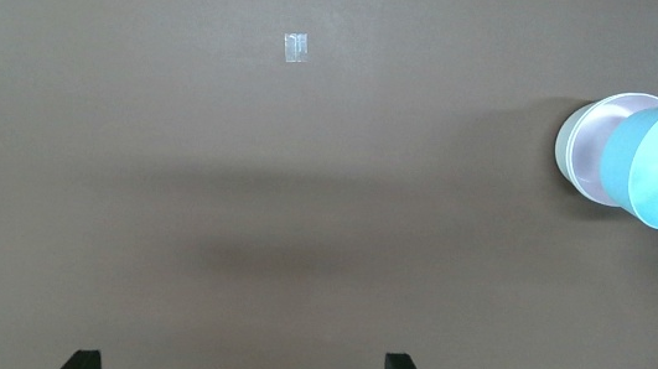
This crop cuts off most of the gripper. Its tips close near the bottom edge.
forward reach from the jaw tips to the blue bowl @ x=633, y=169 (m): 0.260
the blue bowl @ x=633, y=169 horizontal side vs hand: right
